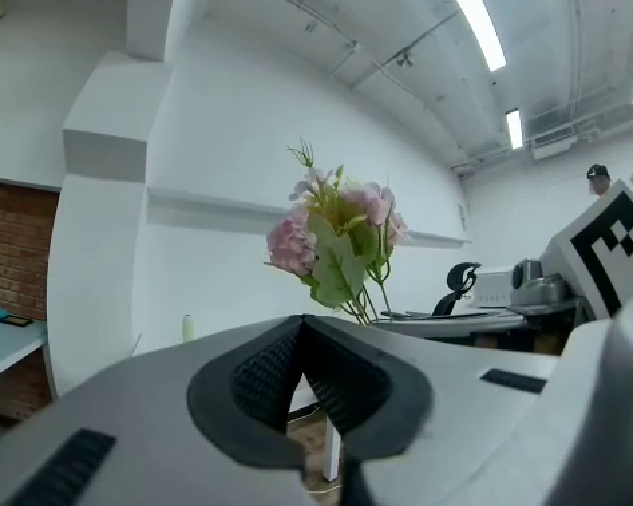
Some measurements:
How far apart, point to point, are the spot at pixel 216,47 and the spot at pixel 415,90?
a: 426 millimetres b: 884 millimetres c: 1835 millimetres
c: 1835 millimetres
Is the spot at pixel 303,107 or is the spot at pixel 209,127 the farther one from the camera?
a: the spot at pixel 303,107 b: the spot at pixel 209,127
a: the spot at pixel 303,107
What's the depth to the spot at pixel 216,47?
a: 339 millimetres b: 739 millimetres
b: 739 millimetres
